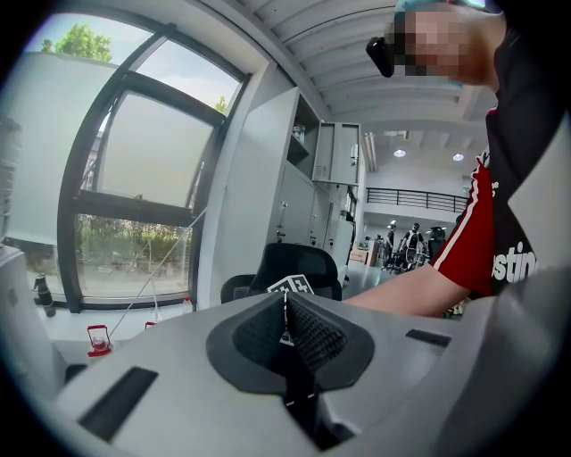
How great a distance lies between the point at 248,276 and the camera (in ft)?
1.529

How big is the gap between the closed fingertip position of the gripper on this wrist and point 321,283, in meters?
0.516

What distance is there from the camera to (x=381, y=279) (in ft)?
9.425

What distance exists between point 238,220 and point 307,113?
2.539 ft

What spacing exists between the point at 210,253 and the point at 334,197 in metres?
1.030

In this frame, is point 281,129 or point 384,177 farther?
point 384,177

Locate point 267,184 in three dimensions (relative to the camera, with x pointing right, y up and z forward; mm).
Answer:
(-82, 177, 547)

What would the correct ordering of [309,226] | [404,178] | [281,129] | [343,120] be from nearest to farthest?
1. [281,129]
2. [309,226]
3. [343,120]
4. [404,178]

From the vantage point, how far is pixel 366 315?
0.058 meters

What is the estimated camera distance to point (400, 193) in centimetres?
516.9

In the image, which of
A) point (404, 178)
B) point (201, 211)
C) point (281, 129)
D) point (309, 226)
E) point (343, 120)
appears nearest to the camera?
point (281, 129)

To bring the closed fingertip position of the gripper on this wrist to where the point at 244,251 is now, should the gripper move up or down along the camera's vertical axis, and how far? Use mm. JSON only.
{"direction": "down", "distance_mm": 57}

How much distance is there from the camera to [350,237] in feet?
5.312

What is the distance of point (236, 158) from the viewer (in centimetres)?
74.4

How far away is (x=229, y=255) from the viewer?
659 mm

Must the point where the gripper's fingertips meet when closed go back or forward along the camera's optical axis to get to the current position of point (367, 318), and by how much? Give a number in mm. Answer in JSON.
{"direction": "back", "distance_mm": 54}

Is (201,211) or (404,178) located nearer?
(201,211)

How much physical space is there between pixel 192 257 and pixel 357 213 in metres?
6.246

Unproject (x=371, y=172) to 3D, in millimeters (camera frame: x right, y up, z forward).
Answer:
(4210, 2687, 5829)

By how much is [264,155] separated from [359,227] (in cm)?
603.9

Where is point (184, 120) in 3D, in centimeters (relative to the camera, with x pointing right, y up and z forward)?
(-80.8, 83.6, 74.9)

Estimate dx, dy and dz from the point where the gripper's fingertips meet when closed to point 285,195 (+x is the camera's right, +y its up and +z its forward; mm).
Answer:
(-12, 186, 461)

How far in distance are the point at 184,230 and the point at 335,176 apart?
3.785ft

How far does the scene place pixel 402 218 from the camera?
5075mm

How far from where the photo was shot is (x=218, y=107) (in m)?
0.905

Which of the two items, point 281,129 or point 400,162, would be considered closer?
point 281,129

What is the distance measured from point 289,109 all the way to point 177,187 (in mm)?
965
